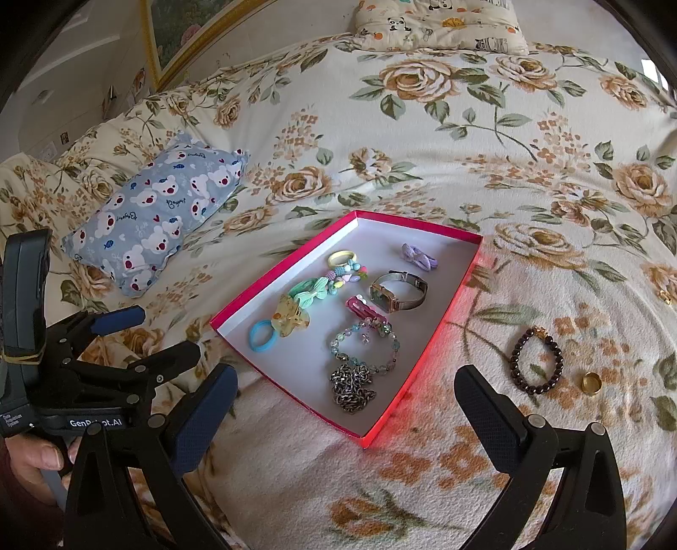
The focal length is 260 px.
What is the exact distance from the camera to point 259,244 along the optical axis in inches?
18.61

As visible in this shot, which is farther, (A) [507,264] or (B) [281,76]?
(B) [281,76]

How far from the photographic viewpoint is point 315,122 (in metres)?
0.556

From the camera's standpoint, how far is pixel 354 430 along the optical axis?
181mm

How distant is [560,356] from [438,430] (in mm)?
138

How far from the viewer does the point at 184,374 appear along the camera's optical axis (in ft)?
0.946

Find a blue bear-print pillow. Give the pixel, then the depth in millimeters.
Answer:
(156, 215), 515 millimeters

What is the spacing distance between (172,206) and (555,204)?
2.867ft

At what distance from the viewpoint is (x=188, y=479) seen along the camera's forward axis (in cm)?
16.1

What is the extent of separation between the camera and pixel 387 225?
39.4cm

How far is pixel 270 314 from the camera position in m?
0.303

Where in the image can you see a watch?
(397, 290)

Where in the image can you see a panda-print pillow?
(440,23)

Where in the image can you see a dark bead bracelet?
(535, 360)

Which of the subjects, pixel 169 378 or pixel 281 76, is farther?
pixel 281 76

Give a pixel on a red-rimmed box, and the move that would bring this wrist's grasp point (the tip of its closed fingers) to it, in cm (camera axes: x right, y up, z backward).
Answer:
(423,355), offset (6.2, -1.6, -6.7)

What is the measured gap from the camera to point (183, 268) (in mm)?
514

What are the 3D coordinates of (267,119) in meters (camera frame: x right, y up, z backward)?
(-0.222, 0.491, -0.613)

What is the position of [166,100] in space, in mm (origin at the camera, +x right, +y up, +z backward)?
(-666, 706, -605)

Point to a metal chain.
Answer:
[353,389]

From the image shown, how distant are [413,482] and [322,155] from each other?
2.132 ft

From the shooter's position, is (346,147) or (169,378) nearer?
(169,378)

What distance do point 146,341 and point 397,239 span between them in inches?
17.49
